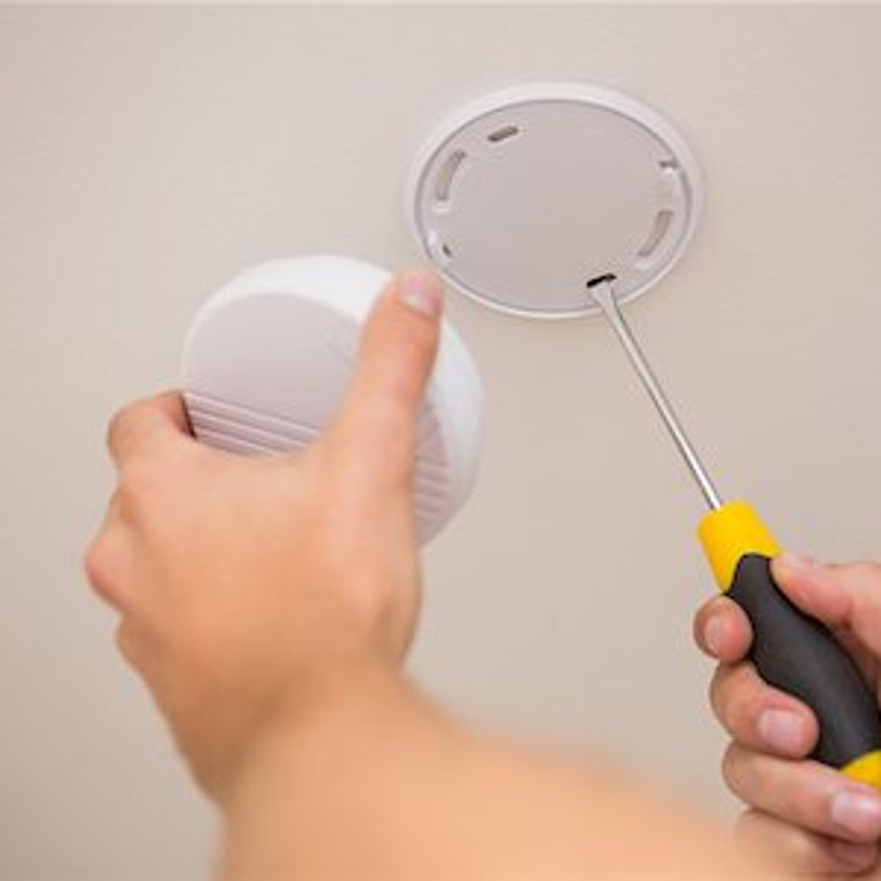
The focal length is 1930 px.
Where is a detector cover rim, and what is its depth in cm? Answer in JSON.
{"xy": [541, 168], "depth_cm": 66.7}
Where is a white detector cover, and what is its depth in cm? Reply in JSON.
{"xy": [309, 368], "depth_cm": 59.1}
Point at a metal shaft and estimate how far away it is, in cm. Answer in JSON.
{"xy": [653, 386], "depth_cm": 68.7}
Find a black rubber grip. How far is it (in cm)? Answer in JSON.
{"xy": [809, 665], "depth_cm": 63.9}
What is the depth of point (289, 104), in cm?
66.7
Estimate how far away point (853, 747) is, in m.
0.633
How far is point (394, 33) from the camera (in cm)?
65.2
